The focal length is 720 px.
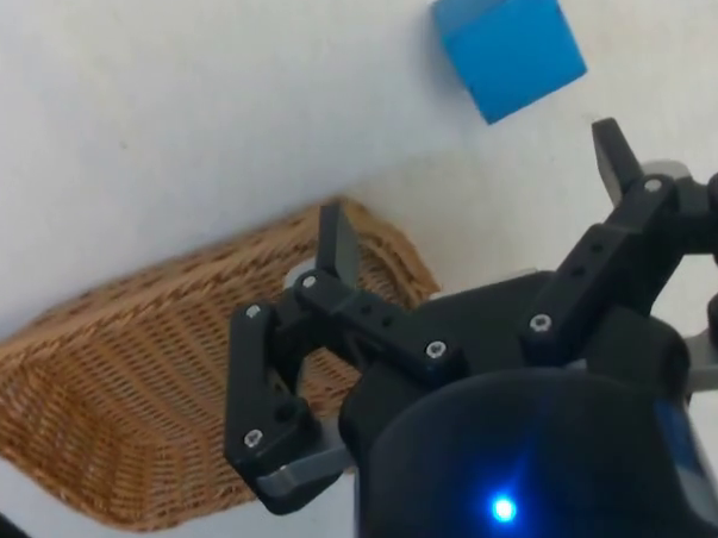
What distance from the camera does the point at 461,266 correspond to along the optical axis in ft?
1.482

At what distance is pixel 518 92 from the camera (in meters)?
0.325

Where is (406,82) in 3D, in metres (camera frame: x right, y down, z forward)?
(0.025, -0.096, 0.376)

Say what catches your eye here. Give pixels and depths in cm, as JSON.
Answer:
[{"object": "blue block", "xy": [509, 45], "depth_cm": 31.2}]

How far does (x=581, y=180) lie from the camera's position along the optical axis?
415mm

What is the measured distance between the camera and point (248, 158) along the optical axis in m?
0.402

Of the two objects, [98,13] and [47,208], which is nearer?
[98,13]

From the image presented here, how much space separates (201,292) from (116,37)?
0.132 m

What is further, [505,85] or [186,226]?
[186,226]

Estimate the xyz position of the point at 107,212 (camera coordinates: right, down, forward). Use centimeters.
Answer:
(-14.5, -3.3, 42.2)

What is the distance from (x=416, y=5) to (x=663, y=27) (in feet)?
0.407

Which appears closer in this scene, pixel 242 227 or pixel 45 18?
pixel 45 18

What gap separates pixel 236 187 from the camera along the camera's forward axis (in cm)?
41.3

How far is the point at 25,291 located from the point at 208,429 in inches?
6.10

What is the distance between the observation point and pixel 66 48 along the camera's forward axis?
36.3cm

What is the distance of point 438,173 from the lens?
41.0cm

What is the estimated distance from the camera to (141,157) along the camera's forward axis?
1.313 ft

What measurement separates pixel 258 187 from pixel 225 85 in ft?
0.204
